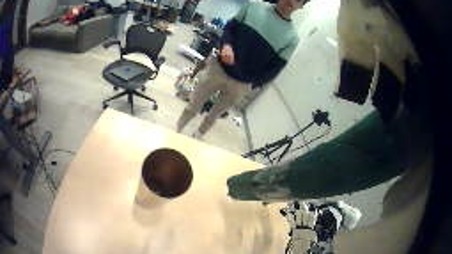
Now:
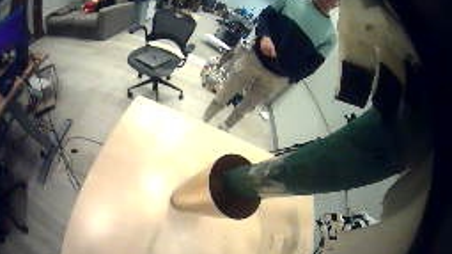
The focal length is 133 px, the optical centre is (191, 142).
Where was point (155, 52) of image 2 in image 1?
[128, 65]
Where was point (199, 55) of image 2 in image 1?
[173, 67]
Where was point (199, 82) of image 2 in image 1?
[172, 92]
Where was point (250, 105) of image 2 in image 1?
[220, 112]
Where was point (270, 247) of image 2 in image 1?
[241, 242]
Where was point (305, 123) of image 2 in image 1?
[277, 125]
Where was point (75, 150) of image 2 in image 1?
[55, 162]
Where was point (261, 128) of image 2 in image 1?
[235, 133]
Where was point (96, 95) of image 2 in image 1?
[74, 107]
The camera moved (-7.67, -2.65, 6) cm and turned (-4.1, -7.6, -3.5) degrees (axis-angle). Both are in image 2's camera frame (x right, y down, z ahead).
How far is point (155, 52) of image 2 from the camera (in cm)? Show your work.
Same point in image 1: (128, 65)
Lens distortion: too large to triangulate
Depth by eye ≈ 121.0 cm
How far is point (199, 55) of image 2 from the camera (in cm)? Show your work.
Same point in image 1: (173, 67)
Lens distortion: too large to triangulate
Depth by eye ≈ 245.2 cm
